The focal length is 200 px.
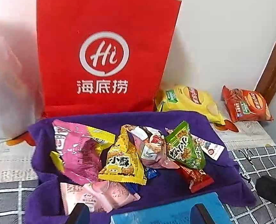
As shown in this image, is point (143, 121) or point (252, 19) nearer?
point (143, 121)

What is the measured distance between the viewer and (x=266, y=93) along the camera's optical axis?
62.6 cm

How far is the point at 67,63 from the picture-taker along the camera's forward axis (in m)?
0.32

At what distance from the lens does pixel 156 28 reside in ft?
1.04

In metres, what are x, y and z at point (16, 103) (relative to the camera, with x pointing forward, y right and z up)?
(0.312, -0.218, 0.027)

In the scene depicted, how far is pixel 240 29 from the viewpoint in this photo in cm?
48.8

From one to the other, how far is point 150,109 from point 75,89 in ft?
0.54

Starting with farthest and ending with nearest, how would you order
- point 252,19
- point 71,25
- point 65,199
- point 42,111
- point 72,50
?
point 252,19
point 42,111
point 72,50
point 71,25
point 65,199

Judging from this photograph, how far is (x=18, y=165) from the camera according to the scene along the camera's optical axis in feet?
0.97

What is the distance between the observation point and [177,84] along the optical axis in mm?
544

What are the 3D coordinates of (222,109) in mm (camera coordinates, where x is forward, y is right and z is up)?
(571, 258, 16)

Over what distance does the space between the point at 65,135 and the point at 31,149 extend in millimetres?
116

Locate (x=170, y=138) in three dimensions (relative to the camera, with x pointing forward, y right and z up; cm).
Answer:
(33.1, 5.4, -4.4)

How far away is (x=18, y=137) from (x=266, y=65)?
776 millimetres

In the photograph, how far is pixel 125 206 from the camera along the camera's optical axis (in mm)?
262

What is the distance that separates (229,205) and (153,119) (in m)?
0.23

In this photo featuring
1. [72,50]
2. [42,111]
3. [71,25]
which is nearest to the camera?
[71,25]

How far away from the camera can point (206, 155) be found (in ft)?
1.16

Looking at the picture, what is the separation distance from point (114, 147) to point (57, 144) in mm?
85

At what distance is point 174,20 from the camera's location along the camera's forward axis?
312mm

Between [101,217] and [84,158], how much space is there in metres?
0.09

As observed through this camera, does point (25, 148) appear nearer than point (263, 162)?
Yes
